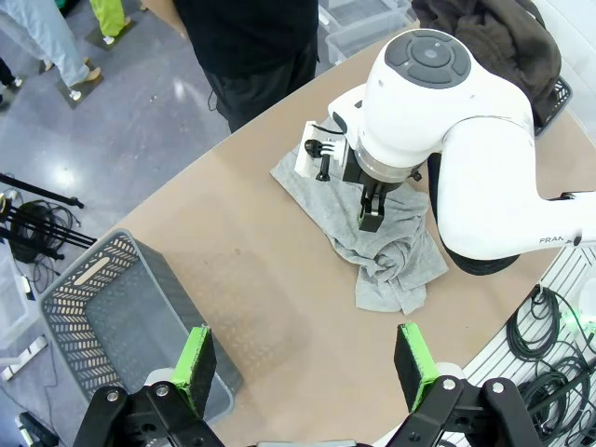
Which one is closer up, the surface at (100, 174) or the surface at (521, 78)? The surface at (521, 78).
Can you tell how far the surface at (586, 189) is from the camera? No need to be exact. ~22 in.
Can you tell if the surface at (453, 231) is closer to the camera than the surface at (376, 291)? Yes.
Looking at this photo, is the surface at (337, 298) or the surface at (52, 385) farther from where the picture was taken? The surface at (52, 385).
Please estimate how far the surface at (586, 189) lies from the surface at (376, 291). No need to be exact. ~23 in.
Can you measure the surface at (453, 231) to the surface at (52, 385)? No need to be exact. ~79 in.
